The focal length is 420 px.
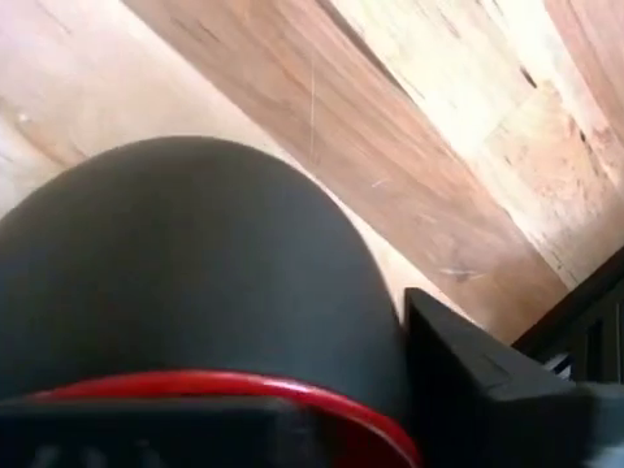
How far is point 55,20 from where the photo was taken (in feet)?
0.400

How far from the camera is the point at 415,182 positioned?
0.540ft

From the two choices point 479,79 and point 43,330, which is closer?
point 43,330

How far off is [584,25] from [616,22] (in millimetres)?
14

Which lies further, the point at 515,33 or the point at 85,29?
the point at 515,33

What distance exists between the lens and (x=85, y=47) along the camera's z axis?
12.6 centimetres

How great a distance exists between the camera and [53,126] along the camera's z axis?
0.438ft

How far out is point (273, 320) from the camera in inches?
2.40

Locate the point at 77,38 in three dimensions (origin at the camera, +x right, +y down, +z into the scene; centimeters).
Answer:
(-6.8, -5.7, 12.5)

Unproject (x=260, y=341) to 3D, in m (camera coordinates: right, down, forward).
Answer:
(-0.007, 0.015, 0.058)

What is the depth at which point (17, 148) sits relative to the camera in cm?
13.4

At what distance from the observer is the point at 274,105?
14.3 cm

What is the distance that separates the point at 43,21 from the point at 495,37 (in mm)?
143

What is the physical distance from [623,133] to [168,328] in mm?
199

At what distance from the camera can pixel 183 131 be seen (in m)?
0.141

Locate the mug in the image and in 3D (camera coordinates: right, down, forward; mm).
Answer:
(170, 272), at (-20, 6, 62)

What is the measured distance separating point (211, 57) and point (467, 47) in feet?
0.288

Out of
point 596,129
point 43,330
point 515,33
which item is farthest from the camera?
point 596,129
